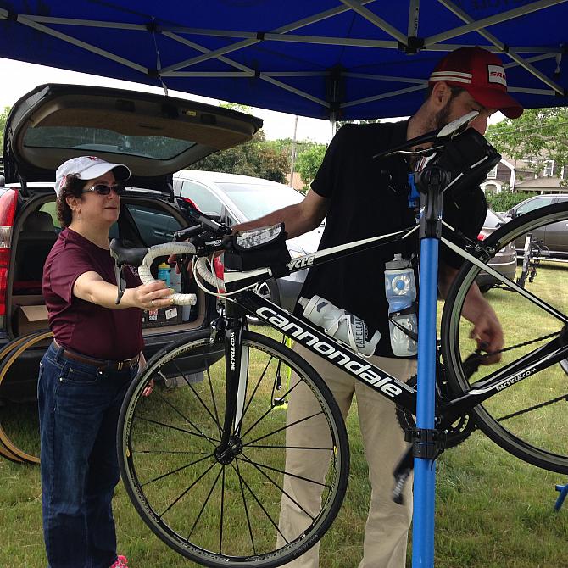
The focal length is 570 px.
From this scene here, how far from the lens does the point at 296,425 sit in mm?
2217

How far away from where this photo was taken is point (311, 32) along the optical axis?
9.82 feet

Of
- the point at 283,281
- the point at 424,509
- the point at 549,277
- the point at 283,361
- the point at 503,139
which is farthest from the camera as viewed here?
the point at 503,139

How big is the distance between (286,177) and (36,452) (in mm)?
37422

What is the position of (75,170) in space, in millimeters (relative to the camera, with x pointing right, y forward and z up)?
(-723, 1995, 393)

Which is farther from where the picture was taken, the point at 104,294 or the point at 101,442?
the point at 101,442

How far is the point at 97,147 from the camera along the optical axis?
11.0ft

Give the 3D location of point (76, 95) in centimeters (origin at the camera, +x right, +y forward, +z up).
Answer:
(-75, 208, 68)

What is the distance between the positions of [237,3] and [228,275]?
145 cm

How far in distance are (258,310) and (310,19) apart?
5.06ft

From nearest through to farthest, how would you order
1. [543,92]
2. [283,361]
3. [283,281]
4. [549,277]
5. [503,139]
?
[283,361] → [549,277] → [543,92] → [283,281] → [503,139]

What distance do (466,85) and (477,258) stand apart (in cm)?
55

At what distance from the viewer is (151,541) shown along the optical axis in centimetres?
263

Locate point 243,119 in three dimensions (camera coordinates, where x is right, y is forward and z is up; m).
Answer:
(-0.17, 2.42, 0.70)

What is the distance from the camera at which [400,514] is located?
2146 millimetres

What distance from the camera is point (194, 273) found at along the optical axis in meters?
1.87

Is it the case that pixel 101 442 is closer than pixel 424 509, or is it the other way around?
pixel 424 509

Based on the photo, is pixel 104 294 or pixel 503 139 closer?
pixel 104 294

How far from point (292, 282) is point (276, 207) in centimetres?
155

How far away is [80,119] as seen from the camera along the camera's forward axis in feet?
7.36

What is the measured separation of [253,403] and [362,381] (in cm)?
251

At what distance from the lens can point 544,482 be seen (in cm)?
335

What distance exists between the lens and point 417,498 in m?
1.62
